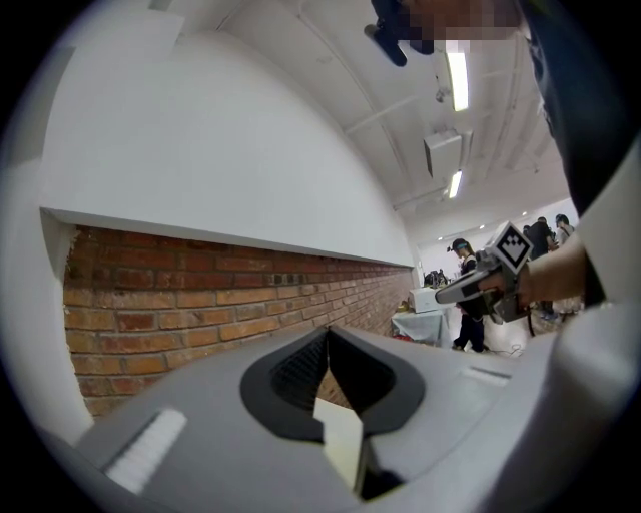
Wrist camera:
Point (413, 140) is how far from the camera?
That's 188.1 cm.
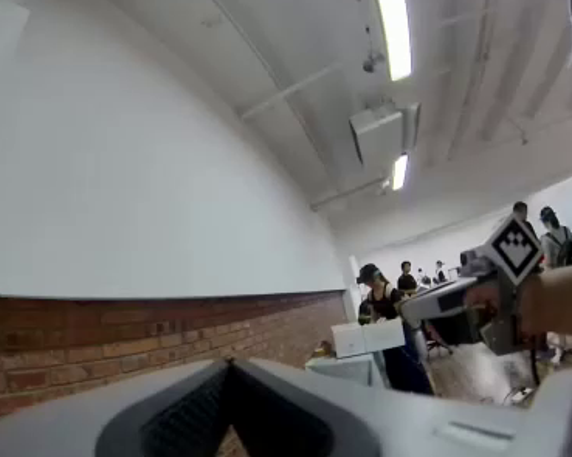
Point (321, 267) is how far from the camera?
That's 323.3 cm.
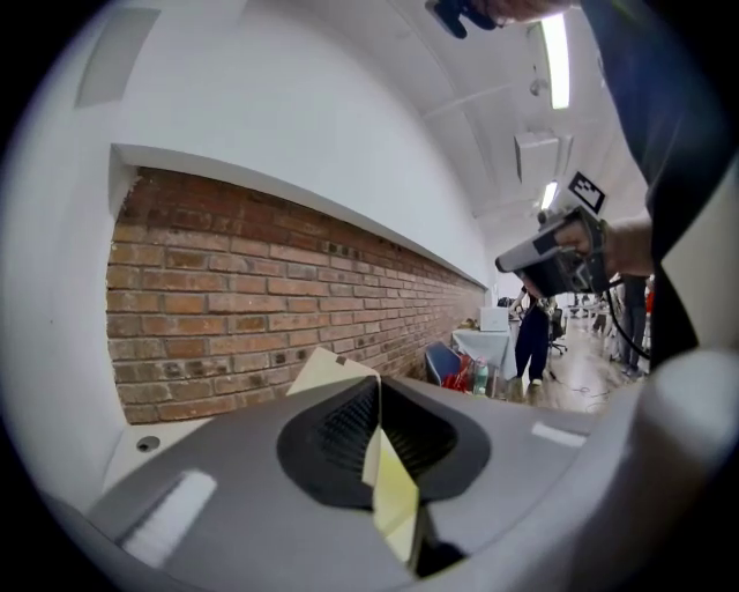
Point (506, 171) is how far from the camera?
That's 214.7 cm.
